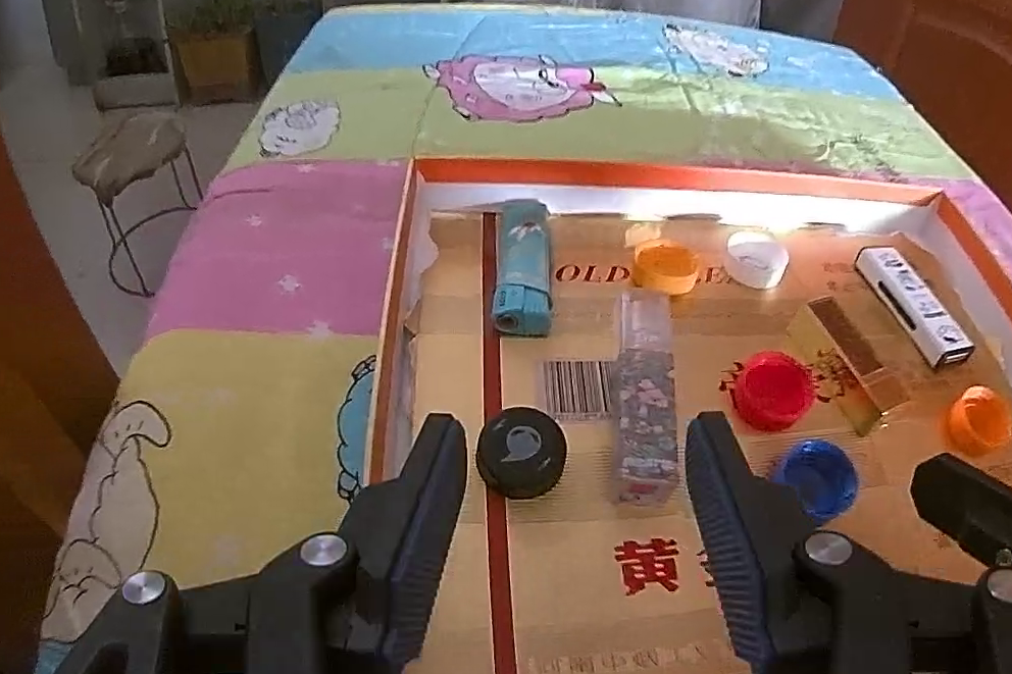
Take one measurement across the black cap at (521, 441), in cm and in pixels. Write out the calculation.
Real size ≈ 3.0 cm
Edges: (521, 407), (521, 499)
Size in pixels = 499 - 407 = 92 px
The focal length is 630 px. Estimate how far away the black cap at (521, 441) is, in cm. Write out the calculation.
Distance = focal length · real size / size in pixels = 630 · 3.0 / 92 = 20.5 cm
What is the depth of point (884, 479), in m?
0.21
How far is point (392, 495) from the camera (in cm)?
9.2
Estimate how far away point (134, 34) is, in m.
1.43
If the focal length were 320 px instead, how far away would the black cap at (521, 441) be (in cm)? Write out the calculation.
Distance = focal length · real size / size in pixels = 320 · 3.0 / 92 = 10.4 cm
